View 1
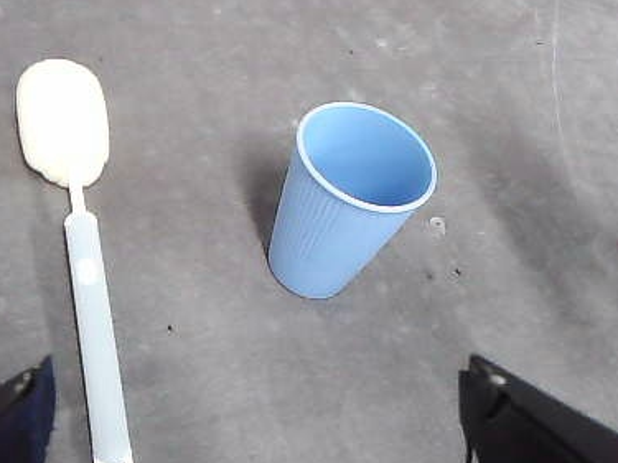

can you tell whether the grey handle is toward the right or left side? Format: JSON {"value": "left"}
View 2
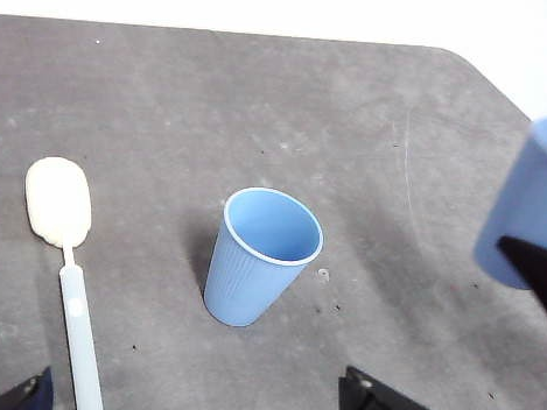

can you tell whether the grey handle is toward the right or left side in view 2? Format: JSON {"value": "left"}
